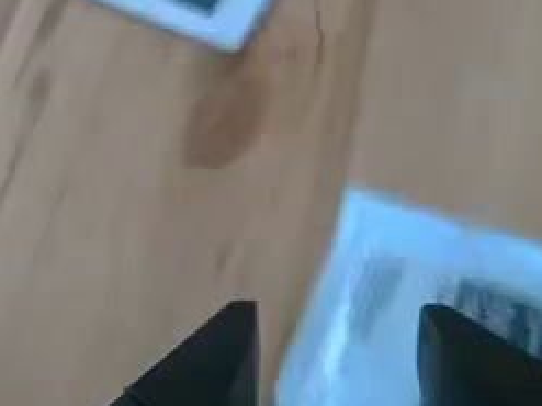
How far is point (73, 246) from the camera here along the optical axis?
0.16 meters

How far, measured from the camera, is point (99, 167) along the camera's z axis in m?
0.17

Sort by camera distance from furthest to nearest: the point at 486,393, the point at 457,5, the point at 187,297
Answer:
the point at 457,5
the point at 187,297
the point at 486,393

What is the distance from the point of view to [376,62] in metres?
0.17

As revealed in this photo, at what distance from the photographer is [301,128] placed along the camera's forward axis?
0.543 ft

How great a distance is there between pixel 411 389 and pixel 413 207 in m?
0.04

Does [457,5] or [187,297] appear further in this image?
[457,5]

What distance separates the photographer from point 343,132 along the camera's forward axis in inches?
6.43

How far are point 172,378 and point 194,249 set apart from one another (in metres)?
0.08

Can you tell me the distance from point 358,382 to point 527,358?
5.9 centimetres

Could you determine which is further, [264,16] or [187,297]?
[264,16]

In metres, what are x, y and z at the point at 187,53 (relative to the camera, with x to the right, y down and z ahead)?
(-0.021, -0.037, 0.179)

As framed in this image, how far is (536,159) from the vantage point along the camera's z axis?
15.4 cm

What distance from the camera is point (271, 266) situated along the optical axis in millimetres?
153

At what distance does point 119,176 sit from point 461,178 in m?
0.08

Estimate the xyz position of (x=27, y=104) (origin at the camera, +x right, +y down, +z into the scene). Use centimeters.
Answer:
(-6.1, -2.5, 18.0)

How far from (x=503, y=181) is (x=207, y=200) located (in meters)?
0.07

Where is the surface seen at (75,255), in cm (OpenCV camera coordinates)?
(-4.4, 1.2, 16.0)

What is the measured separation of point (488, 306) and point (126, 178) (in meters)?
0.09

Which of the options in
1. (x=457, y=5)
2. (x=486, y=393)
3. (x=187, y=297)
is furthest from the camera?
(x=457, y=5)

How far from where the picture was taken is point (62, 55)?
18.5 centimetres

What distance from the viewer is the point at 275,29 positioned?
0.584 feet

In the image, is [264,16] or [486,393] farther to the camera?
[264,16]
